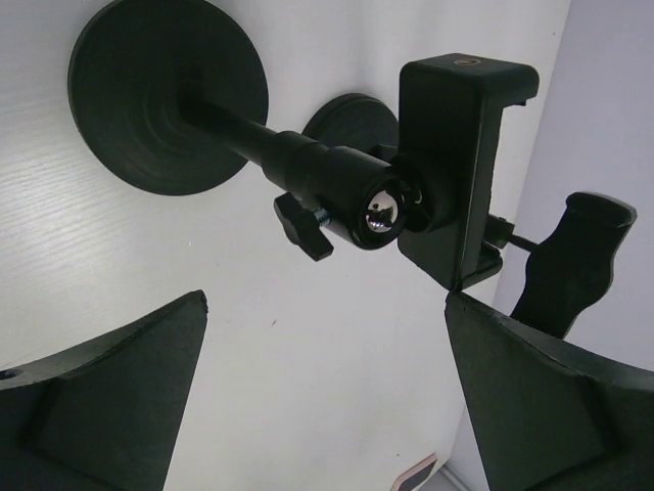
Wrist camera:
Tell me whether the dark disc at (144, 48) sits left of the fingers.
Yes

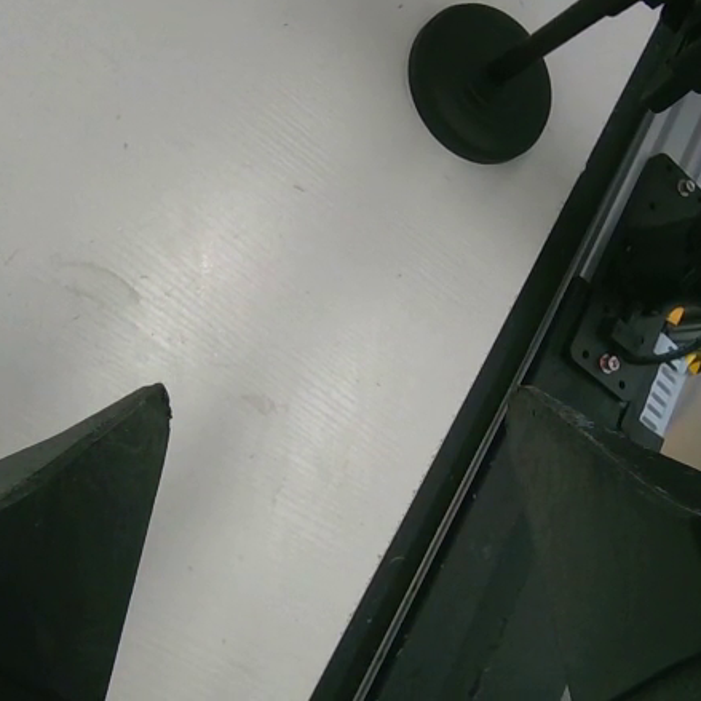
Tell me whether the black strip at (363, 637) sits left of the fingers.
No

